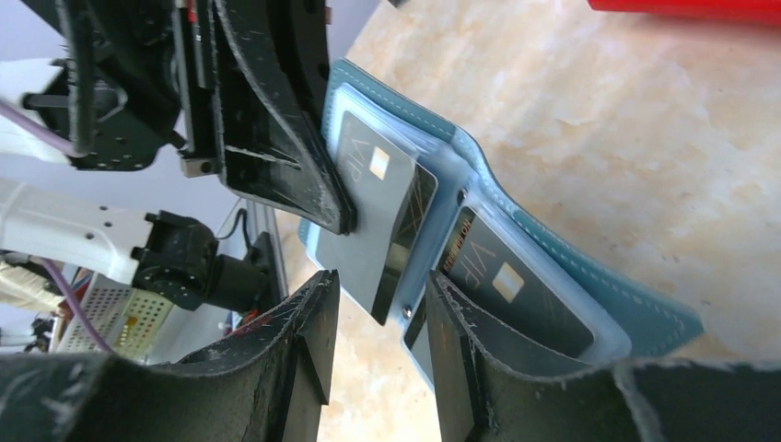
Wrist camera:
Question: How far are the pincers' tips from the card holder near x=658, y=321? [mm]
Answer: Something like 87 mm.

